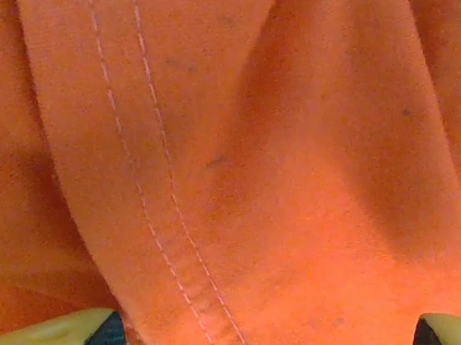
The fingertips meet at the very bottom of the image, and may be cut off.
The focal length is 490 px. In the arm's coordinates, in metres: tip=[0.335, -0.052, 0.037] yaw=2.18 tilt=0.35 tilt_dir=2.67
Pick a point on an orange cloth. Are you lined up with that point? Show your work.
Orange cloth: at (274, 106)
Spot straight below the gripper: (253, 306)
Gap right in the image: about 0.006 m
Gap up in the image: about 0.041 m
Image right, in the arm's axes = (cos(yaw), sin(yaw)) = (cos(2.18), sin(2.18)) = (-0.572, 0.820)
Image up, in the arm's axes = (-sin(yaw), cos(yaw)) = (-0.820, -0.572)
Move = gap right * image right + gap up * image up = 0.006 * (-0.572, 0.820) + 0.041 * (-0.820, -0.572) = (-0.037, -0.019) m
Goal = tip + move = (0.335, -0.052) + (-0.037, -0.019) = (0.298, -0.071) m
Length of the move = sqrt((-0.037)^2 + (-0.019)^2) = 0.042 m
Lined up (within 0.02 m)? 0.042 >= 0.02, so no
